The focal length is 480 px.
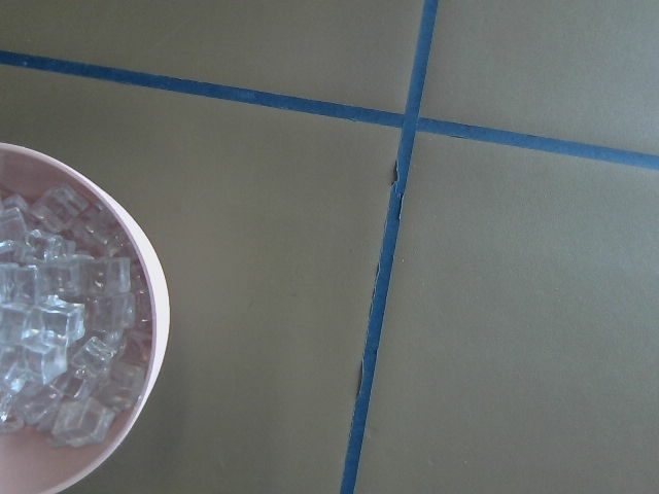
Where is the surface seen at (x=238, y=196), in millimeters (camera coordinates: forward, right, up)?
(352, -68, 37)

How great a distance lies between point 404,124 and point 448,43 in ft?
0.219

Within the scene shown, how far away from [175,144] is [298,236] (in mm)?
113

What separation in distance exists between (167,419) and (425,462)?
0.195 meters

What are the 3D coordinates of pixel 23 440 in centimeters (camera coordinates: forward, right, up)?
(30.1, -19.6, -12.5)

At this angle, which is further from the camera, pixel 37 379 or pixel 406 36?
pixel 406 36

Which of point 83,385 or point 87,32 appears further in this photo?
point 87,32

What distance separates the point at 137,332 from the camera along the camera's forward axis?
0.306 m

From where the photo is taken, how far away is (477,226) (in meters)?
0.350

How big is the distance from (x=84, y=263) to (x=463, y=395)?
0.906ft

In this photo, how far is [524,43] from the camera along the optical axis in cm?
34.7

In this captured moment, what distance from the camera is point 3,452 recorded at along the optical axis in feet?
0.978

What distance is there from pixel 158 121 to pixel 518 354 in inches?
12.48

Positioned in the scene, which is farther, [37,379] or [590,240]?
[590,240]

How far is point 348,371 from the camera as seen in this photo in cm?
35.3

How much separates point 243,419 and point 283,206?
0.161 meters

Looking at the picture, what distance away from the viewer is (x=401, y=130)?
1.147ft

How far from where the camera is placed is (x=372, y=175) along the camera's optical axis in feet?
1.150

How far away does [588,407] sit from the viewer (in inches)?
13.80

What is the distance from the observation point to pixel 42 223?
30.7 centimetres

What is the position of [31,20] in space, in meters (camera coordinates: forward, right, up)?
(0.354, -0.224, 0.169)
